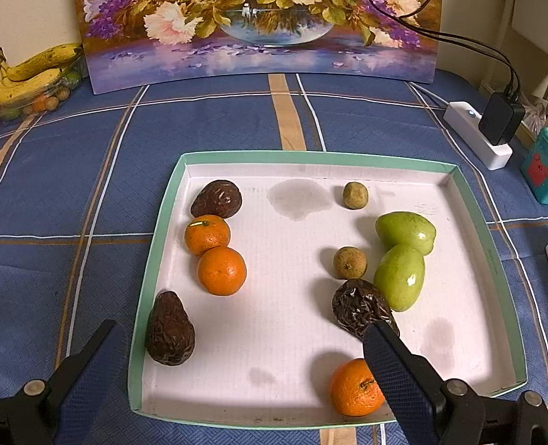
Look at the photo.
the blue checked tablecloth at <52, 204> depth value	27.7 centimetres
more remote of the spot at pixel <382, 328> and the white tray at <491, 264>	the white tray at <491, 264>
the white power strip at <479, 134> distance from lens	34.1 centimetres
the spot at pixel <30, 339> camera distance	18.7 centimetres
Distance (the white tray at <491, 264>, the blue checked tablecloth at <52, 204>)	45.0 centimetres
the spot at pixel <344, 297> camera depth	19.8 centimetres
